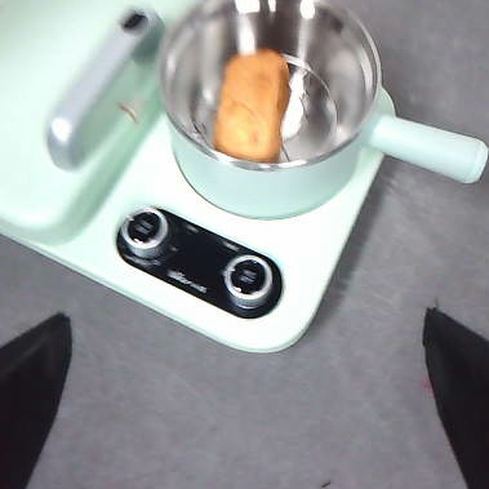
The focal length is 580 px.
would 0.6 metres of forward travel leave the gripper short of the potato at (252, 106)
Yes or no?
no
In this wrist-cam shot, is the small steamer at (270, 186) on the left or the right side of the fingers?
Right, no doubt.
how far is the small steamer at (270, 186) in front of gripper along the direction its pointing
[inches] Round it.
11 inches more.
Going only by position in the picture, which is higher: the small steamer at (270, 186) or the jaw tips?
The small steamer at (270, 186) is higher in the picture.
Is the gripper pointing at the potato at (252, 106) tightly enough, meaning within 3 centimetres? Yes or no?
yes
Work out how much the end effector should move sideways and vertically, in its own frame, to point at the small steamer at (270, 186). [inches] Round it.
You'd move 1 inch right and 3 inches down.
